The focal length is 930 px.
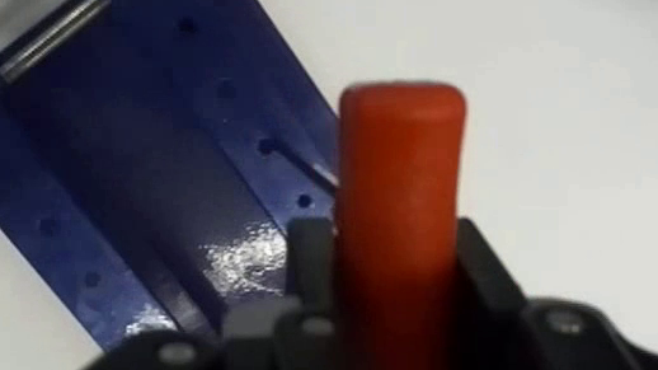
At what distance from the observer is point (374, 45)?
1.176ft

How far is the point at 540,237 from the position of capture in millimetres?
377

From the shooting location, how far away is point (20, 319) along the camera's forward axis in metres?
0.355

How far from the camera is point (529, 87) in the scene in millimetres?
368

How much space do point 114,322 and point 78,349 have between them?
0.234ft

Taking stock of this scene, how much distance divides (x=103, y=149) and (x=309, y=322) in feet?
0.691

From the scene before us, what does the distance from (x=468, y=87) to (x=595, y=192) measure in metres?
0.066

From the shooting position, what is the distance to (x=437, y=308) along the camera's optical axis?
14.9cm

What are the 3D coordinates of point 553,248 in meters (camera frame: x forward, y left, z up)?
(0.378, -0.088, -0.026)

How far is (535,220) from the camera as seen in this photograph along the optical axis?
0.376 m

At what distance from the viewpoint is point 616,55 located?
37.0 centimetres

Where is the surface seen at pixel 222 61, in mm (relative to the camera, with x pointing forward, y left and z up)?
(282, 32, 37)

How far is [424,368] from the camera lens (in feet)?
0.492

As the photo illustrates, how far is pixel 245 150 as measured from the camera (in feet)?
0.938

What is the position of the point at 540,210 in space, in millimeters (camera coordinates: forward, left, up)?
(376, -82, -11)
